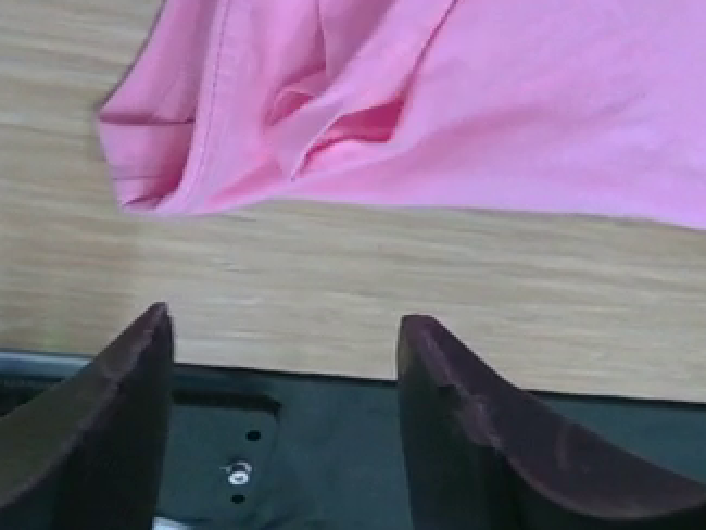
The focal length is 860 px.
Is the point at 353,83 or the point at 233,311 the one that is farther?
the point at 233,311

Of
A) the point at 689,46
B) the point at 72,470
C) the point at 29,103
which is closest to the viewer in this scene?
the point at 72,470

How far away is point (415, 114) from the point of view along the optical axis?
302 millimetres

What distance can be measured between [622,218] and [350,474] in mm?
169

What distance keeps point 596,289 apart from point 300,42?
0.171 meters

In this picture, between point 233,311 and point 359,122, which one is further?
point 233,311

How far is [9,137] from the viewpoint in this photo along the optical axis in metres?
0.282

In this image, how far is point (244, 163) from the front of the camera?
0.943 ft

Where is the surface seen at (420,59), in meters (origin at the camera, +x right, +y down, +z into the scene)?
(0.023, -0.071, 0.292)

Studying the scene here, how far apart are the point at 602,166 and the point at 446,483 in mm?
252

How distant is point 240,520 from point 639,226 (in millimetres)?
223

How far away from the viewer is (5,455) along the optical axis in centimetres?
8.2

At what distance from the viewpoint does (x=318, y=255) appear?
1.087ft

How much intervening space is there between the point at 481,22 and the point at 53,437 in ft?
0.770

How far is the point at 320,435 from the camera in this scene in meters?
0.386

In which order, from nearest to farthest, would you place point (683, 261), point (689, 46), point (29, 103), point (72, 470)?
1. point (72, 470)
2. point (29, 103)
3. point (689, 46)
4. point (683, 261)

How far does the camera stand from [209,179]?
28.3cm

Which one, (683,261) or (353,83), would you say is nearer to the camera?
(353,83)

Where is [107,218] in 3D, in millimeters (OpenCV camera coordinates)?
(-90, -17, 307)

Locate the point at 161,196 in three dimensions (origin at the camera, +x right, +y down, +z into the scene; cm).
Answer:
(-6.5, -2.3, 28.8)

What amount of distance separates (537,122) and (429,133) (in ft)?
0.133

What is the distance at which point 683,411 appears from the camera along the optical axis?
1.369 feet

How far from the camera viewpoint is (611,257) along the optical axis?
0.356 meters
